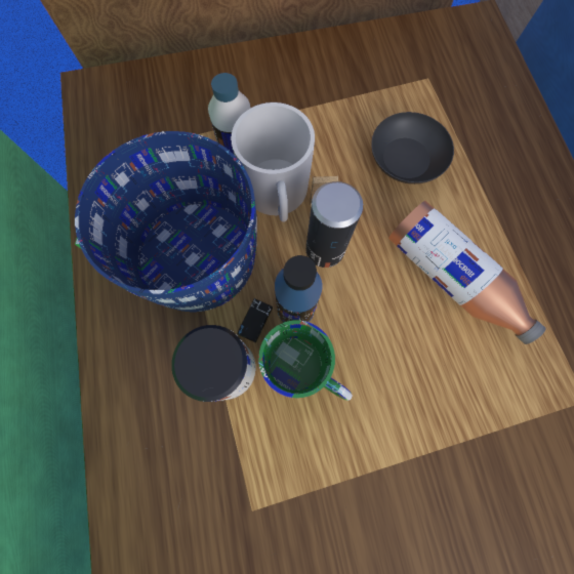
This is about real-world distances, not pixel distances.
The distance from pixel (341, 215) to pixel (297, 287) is 3.8 inches.
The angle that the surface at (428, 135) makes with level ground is 42 degrees.
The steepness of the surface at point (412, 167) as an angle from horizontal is 0 degrees.
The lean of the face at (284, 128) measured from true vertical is 1 degree.
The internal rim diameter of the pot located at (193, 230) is 6.9 inches.
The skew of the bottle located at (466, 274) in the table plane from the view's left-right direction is 47 degrees.
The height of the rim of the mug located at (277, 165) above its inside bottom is 4.0 inches.
